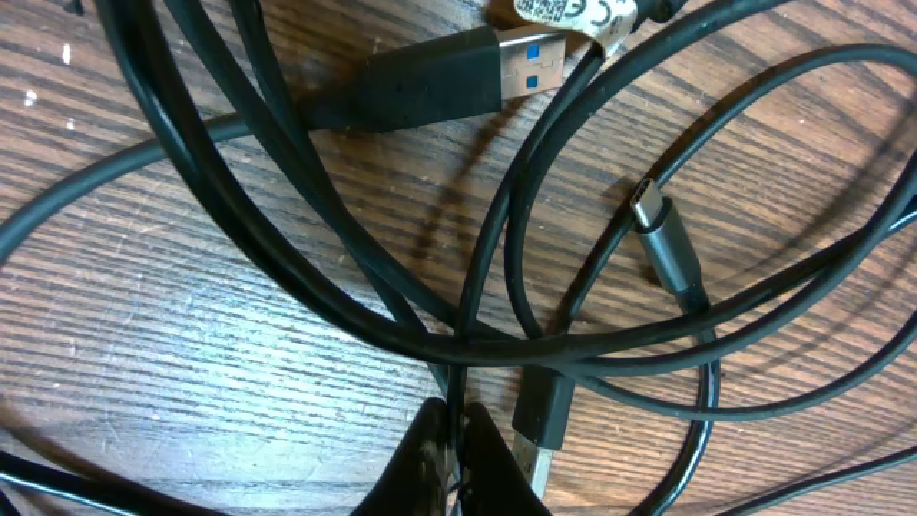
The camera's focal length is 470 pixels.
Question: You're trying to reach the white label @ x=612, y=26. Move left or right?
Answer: Right

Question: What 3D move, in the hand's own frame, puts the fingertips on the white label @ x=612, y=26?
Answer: 0.029 m right, 0.073 m up, 0.026 m forward

